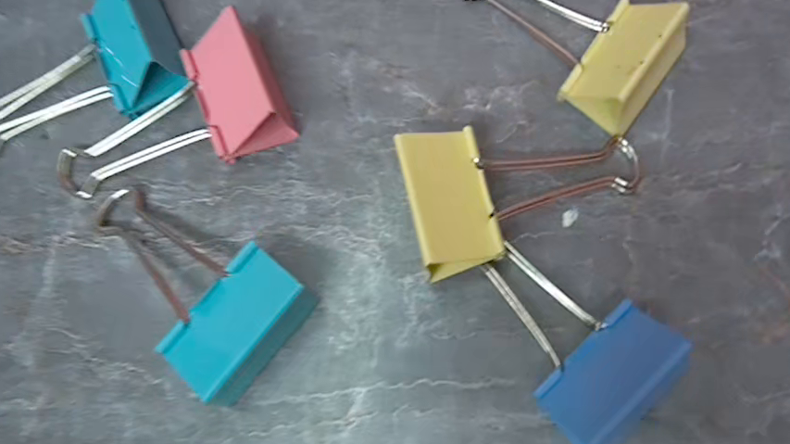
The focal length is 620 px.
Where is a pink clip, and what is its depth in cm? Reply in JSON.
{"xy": [236, 88], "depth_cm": 25.3}
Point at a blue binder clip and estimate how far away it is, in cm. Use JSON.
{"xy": [224, 339], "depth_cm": 22.4}
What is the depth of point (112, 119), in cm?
26.9
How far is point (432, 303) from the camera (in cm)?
24.4
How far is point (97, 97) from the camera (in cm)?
27.1
